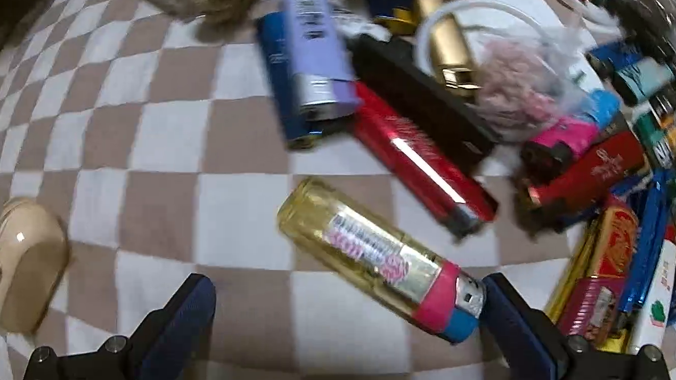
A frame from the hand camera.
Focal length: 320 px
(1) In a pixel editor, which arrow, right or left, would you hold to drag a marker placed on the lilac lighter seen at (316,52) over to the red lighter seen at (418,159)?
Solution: right
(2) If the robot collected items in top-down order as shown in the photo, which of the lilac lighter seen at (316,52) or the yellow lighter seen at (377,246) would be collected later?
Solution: the yellow lighter
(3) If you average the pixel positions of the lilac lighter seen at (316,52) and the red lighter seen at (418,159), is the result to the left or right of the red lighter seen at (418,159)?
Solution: left
